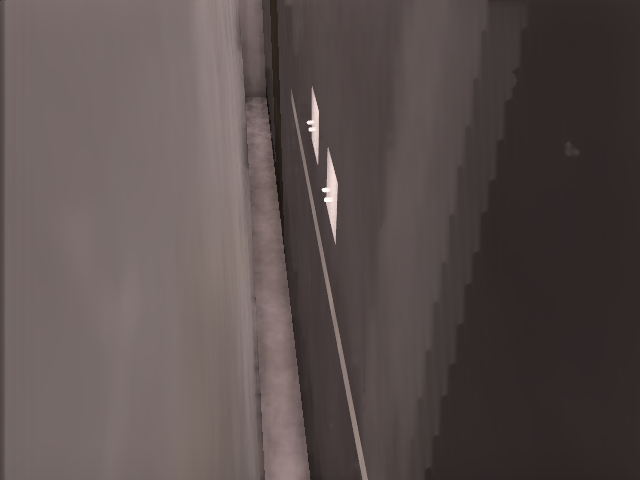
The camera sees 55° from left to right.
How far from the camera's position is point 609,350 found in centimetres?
14.7

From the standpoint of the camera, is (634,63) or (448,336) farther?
(448,336)

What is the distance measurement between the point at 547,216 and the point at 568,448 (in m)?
0.07

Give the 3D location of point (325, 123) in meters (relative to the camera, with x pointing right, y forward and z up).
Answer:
(0.006, 0.676, 0.129)

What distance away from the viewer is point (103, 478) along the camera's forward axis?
2.52 inches

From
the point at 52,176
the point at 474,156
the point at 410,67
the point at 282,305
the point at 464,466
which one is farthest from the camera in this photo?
the point at 282,305

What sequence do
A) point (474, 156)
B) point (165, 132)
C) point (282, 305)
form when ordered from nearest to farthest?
point (165, 132), point (474, 156), point (282, 305)

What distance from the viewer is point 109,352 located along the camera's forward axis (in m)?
0.07

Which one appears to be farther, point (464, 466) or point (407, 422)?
point (407, 422)

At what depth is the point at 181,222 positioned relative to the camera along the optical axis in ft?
0.47

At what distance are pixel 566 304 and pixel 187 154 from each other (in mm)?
111

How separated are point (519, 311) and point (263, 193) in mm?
2074

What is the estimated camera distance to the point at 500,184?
0.676 ft

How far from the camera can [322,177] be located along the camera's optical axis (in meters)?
0.74

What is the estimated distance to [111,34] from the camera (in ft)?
0.27

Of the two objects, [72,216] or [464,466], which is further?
[464,466]

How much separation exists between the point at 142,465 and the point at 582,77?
0.13m

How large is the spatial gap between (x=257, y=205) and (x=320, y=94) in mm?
1494

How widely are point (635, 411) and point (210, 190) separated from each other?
0.552 ft

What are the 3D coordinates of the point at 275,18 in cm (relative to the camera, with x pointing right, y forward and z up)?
(-11.7, 160.2, 58.1)

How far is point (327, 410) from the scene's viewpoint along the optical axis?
2.827ft

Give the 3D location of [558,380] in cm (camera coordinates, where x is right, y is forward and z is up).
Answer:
(6.8, 17.4, -4.0)

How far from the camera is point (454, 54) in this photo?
243mm
